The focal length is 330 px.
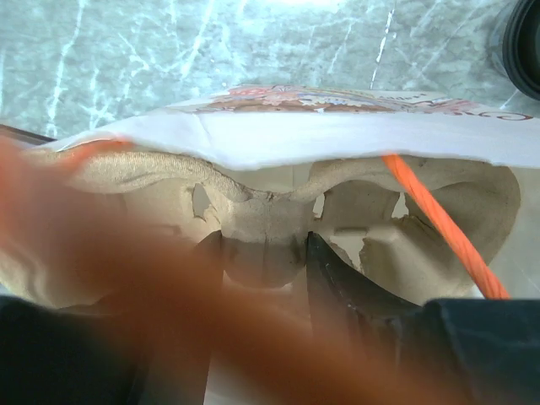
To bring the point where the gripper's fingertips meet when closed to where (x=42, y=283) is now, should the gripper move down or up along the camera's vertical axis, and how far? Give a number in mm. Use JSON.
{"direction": "down", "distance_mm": 20}

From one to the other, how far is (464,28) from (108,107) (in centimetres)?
38.9

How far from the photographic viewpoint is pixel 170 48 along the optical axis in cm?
35.5

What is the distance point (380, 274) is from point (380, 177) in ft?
0.223

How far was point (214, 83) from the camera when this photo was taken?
14.09 inches

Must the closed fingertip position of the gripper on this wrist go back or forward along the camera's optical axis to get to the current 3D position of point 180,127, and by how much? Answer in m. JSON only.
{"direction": "back", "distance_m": 0.030}

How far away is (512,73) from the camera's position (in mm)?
213

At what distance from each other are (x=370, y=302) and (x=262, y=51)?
0.314m

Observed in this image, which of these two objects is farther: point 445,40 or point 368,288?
point 445,40

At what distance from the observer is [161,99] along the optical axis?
0.381 meters

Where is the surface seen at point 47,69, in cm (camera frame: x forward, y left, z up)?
(40.2, 28.0, 16.1)

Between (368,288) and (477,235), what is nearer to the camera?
(368,288)

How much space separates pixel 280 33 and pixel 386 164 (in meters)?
0.255

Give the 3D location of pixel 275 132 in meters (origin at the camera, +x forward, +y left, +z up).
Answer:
(0.121, 0.000, 0.025)

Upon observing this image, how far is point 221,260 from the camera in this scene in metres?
0.118

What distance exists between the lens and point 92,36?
1.216ft

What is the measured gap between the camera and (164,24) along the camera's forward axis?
34.6cm

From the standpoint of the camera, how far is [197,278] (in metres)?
0.093

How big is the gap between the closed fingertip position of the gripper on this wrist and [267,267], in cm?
1.2

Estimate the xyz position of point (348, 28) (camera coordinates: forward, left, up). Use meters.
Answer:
(0.306, -0.068, 0.161)

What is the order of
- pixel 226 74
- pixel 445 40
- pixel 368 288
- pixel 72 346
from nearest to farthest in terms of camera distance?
pixel 72 346
pixel 368 288
pixel 445 40
pixel 226 74

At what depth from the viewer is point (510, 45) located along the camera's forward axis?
0.680ft

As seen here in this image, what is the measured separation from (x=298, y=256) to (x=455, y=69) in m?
0.263

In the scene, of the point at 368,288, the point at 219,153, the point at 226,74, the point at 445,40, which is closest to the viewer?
the point at 368,288

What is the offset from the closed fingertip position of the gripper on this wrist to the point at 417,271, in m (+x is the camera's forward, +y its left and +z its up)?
(0.015, -0.075, -0.016)

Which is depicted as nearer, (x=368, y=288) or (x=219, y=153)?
(x=368, y=288)

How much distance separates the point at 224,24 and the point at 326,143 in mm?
275
